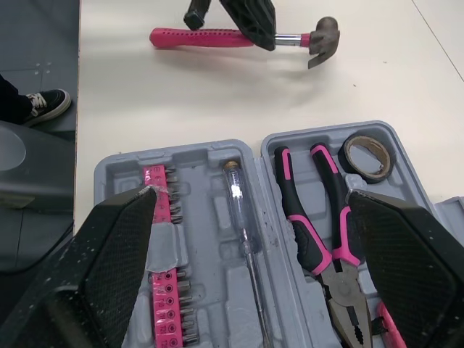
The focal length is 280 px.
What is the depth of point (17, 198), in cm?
30.6
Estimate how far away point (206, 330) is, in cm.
17.9
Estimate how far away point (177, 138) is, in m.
0.249
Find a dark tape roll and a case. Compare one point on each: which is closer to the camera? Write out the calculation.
Dark tape roll: pixel (370, 143), depth ≈ 24.3 cm
Case: pixel (201, 243), depth ≈ 20.2 cm
Comparison: 20.2 < 24.3
Answer: case
